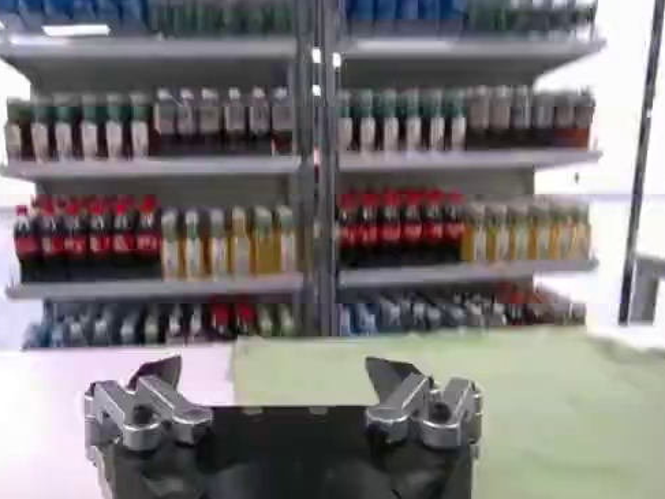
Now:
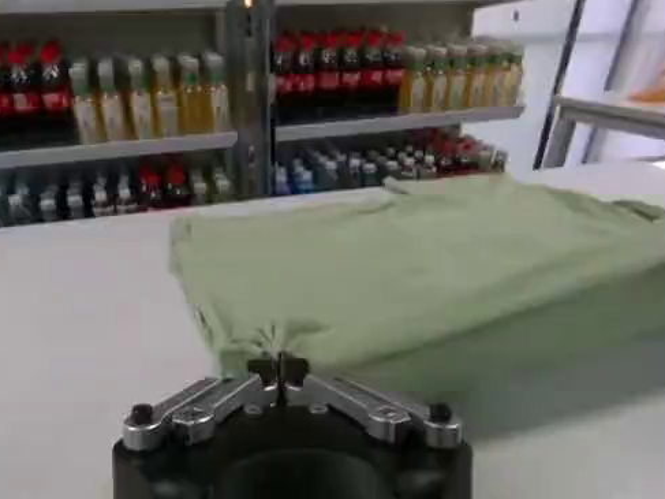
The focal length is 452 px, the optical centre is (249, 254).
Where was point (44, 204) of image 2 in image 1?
[124, 330]
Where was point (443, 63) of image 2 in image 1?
[504, 219]
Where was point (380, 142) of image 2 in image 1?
[446, 291]
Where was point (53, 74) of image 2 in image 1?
[149, 221]
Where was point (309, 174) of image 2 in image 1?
[372, 318]
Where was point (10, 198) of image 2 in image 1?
[96, 324]
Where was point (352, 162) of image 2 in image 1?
[417, 308]
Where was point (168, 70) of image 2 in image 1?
[244, 220]
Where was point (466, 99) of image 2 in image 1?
[532, 252]
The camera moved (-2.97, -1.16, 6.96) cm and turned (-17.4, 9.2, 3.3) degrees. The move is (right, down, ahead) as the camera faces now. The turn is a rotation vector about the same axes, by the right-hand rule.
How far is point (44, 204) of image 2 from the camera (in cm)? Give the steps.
Match in image 1: (124, 330)
Lens distortion: small
With the camera's turn undone = (124, 330) rotated by (17.4, -9.2, -3.3) degrees = (43, 201)
Shift in y = 201 - 204 = -3 px, too small to triangulate
Depth by eye ≈ 125.7 cm
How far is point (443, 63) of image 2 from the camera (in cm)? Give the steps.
Match in image 1: (504, 219)
Lens distortion: small
With the camera's turn undone = (504, 219) rotated by (17.4, -9.2, -3.3) degrees = (424, 68)
Shift in x = 424 - 443 = -19 px
Pixels from centre = 424 - 249 = 175 px
Depth = (focal length · move right - pixels from centre · move ahead) / shift = (452 · (-2.97) - 175 · 6.96) / (-19) = (-1342.44 - 1218) / (-19) = -2560.44 / (-19) = 134.8 cm
